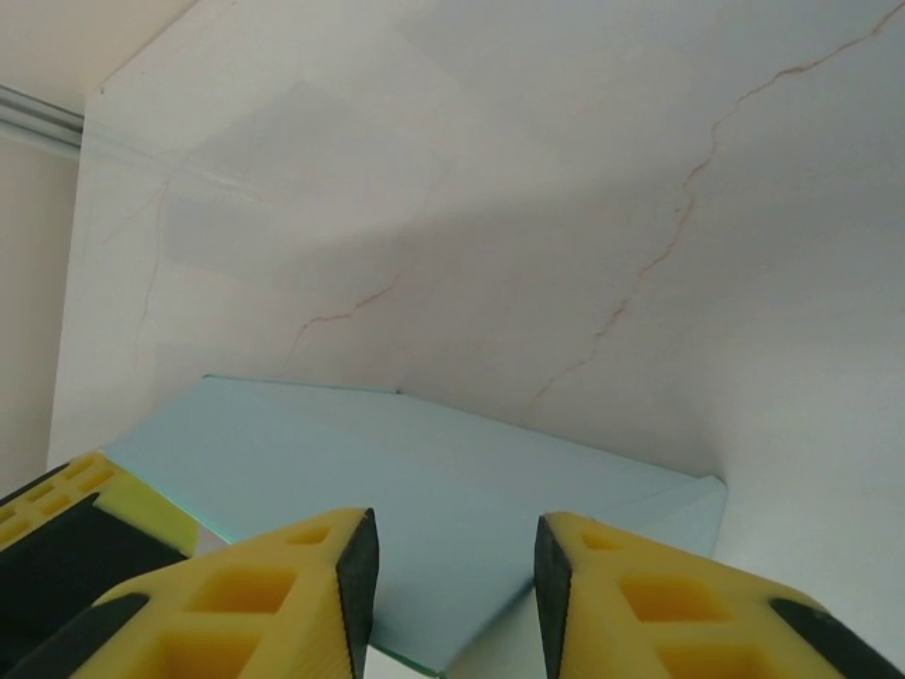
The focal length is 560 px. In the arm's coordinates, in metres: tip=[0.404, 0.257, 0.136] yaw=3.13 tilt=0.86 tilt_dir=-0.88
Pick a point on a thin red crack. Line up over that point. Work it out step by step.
Thin red crack: pixel (874, 31)
Spot straight below the gripper: (539, 517)
Offset right in the picture ≈ 0.068 m
Offset up in the picture ≈ 0.141 m
Picture right, in the arm's axes = (cos(yaw), sin(yaw)) = (cos(3.13), sin(3.13)) = (-1.000, 0.012)
Picture up, in the arm's axes = (-sin(yaw), cos(yaw)) = (-0.012, -1.000)
Move = offset right × picture right + offset up × picture up = 0.068 × (-1.000, 0.012) + 0.141 × (-0.012, -1.000) = (-0.070, -0.140) m
New position = tip + move = (0.404, 0.257) + (-0.070, -0.140) = (0.334, 0.117) m
Distance to move = √((-0.070)² + (-0.140)²) = 0.157 m
Already lined up (within 0.02 m)? 0.157 ≥ 0.02, so no
